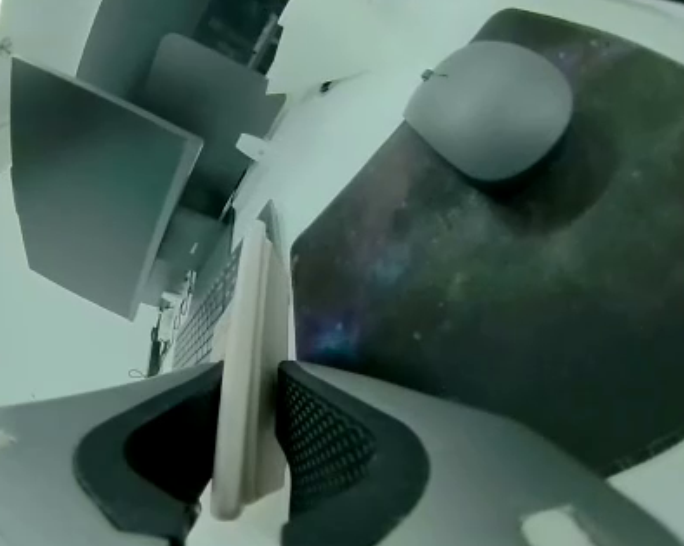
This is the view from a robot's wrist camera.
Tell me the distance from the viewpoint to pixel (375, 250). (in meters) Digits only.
0.160
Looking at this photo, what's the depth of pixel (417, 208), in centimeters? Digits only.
14.4
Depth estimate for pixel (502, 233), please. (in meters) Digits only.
0.107
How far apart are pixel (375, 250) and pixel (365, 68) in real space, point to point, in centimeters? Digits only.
20.9
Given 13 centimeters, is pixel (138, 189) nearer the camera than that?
Nope.
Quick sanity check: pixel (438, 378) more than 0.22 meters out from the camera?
Nope.
